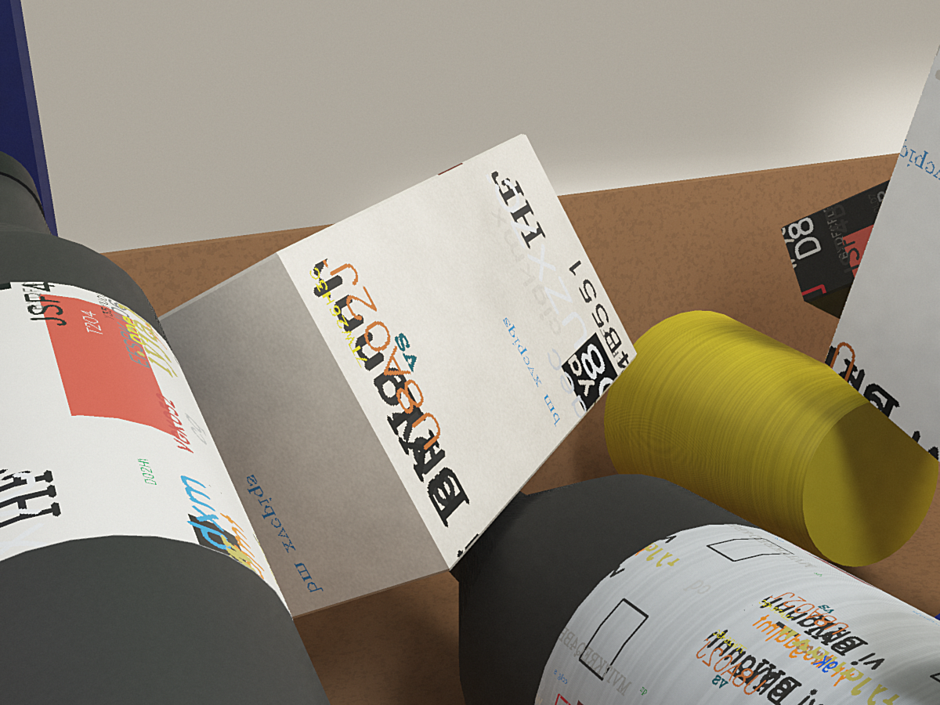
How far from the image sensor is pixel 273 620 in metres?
0.149

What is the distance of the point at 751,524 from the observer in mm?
246

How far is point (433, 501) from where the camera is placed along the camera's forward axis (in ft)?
0.800

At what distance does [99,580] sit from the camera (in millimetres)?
137

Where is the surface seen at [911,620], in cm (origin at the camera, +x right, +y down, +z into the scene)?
(7.3, 4.5, 19.3)

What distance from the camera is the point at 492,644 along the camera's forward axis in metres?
0.244

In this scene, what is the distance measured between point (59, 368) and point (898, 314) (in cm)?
21.5

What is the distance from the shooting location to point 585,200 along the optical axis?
44.7 cm

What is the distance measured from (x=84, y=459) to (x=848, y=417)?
24.7cm

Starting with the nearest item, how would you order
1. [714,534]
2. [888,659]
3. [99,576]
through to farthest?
1. [99,576]
2. [888,659]
3. [714,534]

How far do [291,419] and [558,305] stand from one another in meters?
0.101

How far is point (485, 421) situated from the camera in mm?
270

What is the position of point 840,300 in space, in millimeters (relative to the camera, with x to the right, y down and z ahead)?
(123, -17, 386)

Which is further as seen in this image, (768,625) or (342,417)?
(342,417)

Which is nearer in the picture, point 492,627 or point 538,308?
point 492,627

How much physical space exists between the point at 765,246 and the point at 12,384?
371 mm

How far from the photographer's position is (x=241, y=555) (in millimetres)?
158
